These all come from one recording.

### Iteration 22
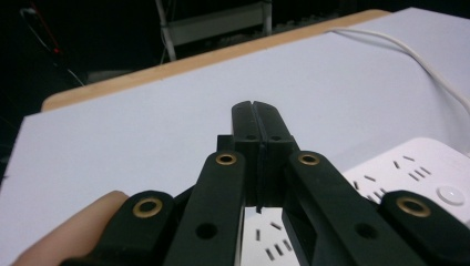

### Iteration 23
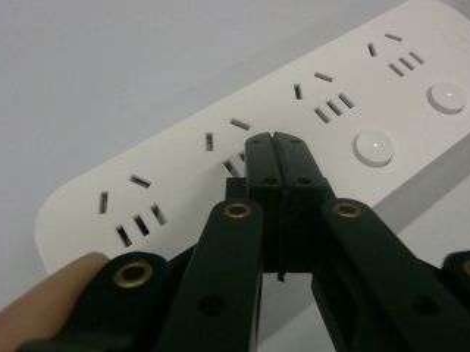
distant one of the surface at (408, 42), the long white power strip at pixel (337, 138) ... the surface at (408, 42)
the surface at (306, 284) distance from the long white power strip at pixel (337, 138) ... 5.9 centimetres
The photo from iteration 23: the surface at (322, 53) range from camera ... 13.9 centimetres
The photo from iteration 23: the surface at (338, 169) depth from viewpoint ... 11.5 centimetres
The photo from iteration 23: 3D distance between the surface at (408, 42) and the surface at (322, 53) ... 4.1 centimetres
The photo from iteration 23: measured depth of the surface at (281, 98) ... 12.8 centimetres
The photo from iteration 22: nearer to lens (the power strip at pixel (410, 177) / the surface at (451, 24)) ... the power strip at pixel (410, 177)
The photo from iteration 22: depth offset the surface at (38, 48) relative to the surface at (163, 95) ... 80.3 centimetres
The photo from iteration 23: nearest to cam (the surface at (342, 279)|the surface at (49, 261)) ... the surface at (342, 279)
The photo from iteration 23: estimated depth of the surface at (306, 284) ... 12.7 centimetres
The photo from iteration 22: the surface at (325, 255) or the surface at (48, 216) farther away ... the surface at (48, 216)
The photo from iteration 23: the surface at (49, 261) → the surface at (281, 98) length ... 10.0 centimetres
